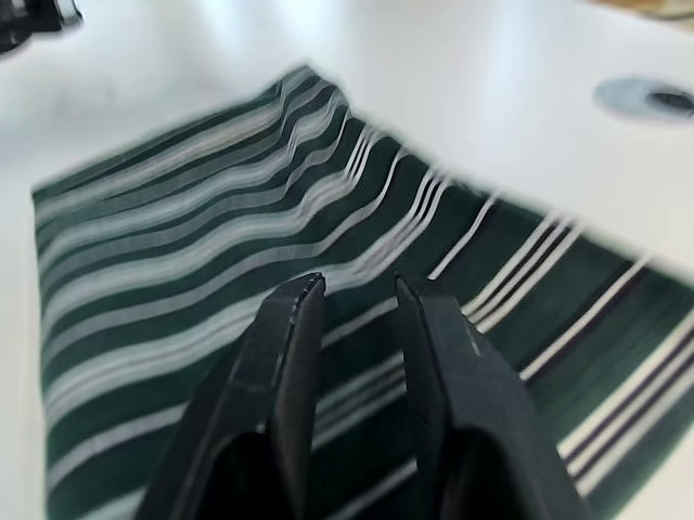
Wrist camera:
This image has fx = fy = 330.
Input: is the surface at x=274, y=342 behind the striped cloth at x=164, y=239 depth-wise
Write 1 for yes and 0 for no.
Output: 0
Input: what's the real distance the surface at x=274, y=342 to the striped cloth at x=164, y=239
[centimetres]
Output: 11.6 centimetres
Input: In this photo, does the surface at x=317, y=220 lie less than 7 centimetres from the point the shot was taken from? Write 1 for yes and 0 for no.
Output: 0
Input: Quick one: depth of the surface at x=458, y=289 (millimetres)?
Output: 114 millimetres
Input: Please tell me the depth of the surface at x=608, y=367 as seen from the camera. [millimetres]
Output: 91 millimetres
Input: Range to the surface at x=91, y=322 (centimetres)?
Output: 12.4 centimetres
